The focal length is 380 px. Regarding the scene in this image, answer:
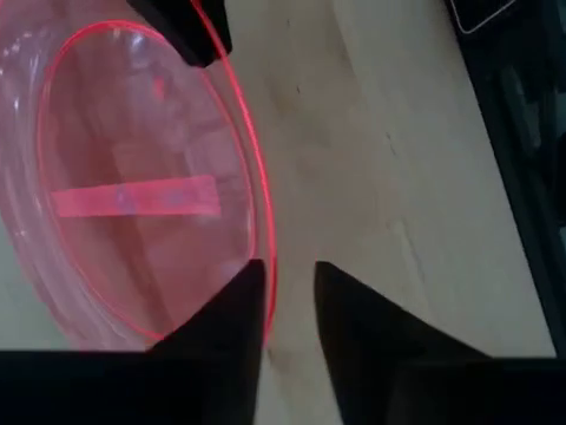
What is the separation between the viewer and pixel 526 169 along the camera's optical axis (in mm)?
204

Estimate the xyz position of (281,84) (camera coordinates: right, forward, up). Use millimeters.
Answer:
(-1, 200, 67)

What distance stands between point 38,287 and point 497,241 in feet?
0.799

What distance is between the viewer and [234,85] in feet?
0.638

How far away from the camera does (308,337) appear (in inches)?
8.11

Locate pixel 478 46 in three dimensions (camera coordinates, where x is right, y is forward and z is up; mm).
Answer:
(95, 191, 81)

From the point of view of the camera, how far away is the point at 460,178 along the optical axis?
0.206 m

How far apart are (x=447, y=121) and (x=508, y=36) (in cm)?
4.5

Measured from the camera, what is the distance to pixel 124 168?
0.552 feet

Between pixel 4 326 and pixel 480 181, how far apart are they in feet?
0.881

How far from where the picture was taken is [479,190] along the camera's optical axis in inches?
8.14

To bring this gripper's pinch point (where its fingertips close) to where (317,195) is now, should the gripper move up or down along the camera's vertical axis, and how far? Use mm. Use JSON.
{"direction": "up", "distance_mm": 29}

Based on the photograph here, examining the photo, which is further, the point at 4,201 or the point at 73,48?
the point at 4,201

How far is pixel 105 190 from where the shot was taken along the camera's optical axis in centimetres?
17.2

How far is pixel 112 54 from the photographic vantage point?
0.525 ft

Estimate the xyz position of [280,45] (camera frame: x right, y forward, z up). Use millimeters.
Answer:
(-2, 199, 87)

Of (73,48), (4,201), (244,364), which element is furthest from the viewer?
(4,201)

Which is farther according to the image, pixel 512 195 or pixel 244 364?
pixel 512 195

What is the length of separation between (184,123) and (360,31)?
107 mm

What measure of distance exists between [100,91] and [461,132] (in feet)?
0.588

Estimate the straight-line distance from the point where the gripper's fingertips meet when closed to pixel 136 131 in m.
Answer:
0.104

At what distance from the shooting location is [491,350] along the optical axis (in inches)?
8.32

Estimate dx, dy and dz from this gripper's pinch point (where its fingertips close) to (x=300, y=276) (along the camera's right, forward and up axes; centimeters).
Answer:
(0.5, 9.5, -1.4)

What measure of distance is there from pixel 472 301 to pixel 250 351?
0.591 feet

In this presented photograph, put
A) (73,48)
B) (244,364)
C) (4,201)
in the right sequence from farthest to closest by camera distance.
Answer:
(4,201) > (73,48) > (244,364)

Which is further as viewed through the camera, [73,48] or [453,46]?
[453,46]

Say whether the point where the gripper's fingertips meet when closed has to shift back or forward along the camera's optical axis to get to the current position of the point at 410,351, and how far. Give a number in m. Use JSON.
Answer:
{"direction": "back", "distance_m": 0.049}
